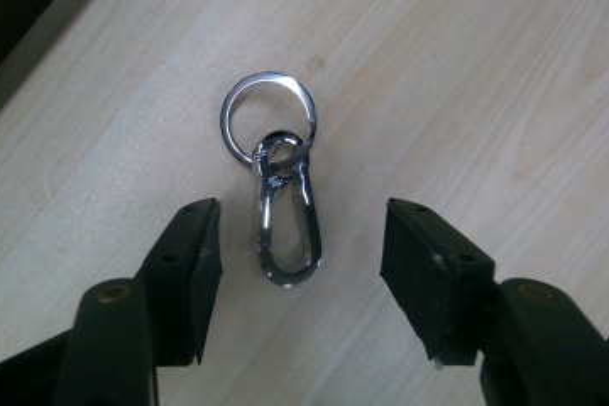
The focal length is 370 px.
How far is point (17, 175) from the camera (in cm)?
10.9
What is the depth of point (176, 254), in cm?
7.2
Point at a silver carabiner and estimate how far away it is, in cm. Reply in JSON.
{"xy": [276, 180], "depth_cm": 11.7}
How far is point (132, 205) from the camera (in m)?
0.115
